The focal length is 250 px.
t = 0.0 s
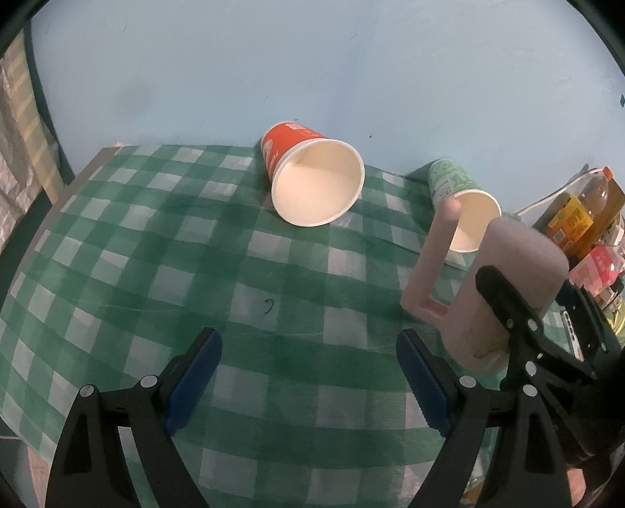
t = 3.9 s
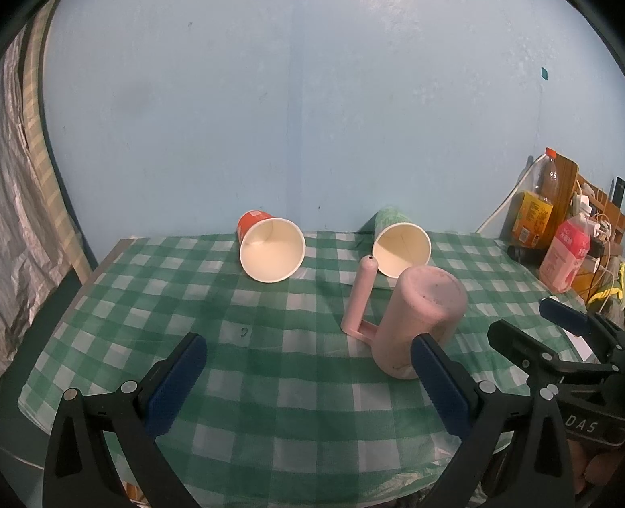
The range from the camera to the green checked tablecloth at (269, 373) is 21.3 centimetres.
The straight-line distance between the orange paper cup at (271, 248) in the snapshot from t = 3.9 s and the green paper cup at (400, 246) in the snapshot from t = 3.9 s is 20.7 centimetres.
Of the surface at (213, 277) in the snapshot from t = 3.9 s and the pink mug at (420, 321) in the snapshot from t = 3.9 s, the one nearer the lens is the pink mug at (420, 321) in the snapshot from t = 3.9 s.
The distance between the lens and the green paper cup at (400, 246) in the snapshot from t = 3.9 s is 39.0 centimetres.
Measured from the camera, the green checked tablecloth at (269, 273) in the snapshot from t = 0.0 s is 19.5 centimetres away.
